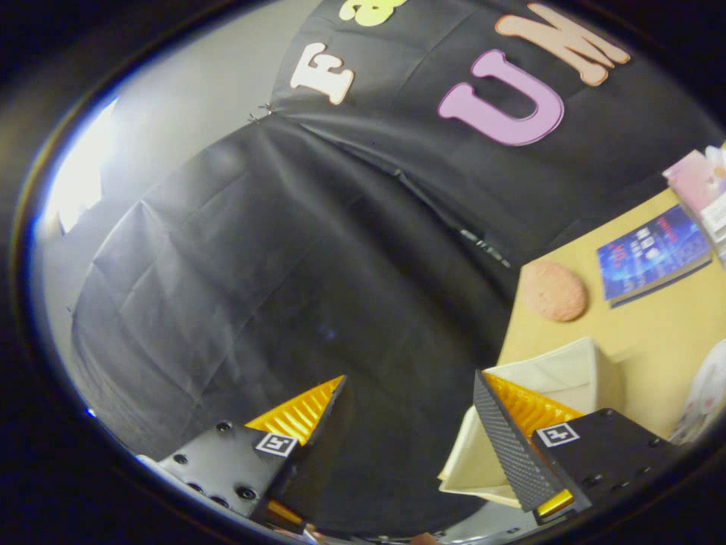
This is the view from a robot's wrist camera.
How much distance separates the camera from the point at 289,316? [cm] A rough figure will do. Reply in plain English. In camera coordinates, the point at 289,316 has a depth of 63 centimetres.
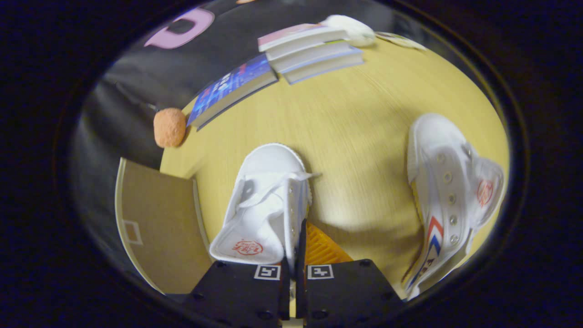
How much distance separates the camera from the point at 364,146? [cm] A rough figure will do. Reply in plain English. In camera coordinates, the point at 364,146 has a depth of 16 centimetres.
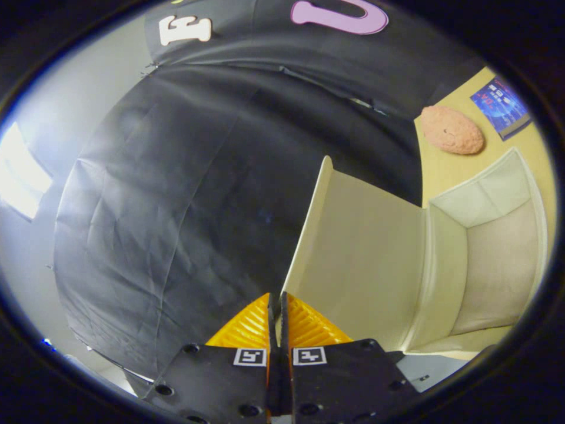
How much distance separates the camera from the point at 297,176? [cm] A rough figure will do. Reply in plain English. In camera coordinates, the point at 297,176 has a depth of 57 centimetres.
